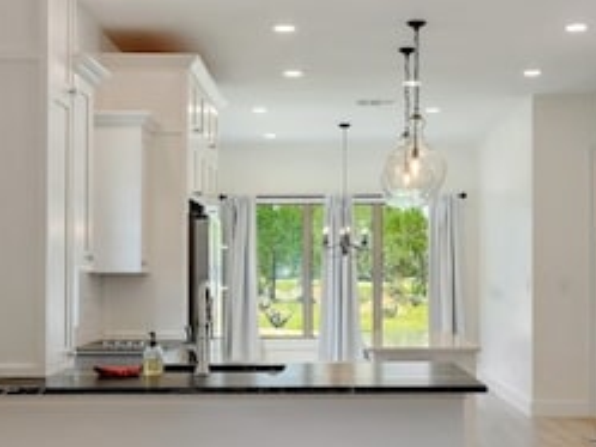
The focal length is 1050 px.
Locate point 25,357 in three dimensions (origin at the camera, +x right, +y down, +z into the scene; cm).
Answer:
(-110, 54, 426)

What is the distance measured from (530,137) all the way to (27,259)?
603 centimetres

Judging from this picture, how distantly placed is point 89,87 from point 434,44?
2.83 meters

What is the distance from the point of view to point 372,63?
25.8 ft

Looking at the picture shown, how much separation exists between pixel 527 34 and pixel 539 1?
2.74 feet

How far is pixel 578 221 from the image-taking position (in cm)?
916

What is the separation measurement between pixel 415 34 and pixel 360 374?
311 cm

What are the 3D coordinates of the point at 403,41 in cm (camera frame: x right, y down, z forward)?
(71, -122, 712)

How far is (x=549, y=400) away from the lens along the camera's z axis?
9089 millimetres

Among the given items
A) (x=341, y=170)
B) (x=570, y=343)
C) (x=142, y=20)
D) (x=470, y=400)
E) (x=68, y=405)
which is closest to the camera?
(x=68, y=405)

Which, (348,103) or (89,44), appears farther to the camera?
(348,103)

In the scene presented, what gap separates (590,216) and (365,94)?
2238mm

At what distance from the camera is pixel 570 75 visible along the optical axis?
831 centimetres

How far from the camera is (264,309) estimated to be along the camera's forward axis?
12117mm

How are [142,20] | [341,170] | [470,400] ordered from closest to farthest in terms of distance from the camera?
[470,400]
[142,20]
[341,170]

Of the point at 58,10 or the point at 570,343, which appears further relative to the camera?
the point at 570,343

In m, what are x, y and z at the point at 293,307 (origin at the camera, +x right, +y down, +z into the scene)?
(-0.05, 0.97, 12.11)

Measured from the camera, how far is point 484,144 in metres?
11.8

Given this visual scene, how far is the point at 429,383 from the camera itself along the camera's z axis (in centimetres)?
407

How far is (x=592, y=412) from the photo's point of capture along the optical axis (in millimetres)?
9041

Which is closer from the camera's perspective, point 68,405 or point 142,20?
point 68,405

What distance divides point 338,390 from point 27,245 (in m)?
1.38

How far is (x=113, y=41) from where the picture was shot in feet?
23.4
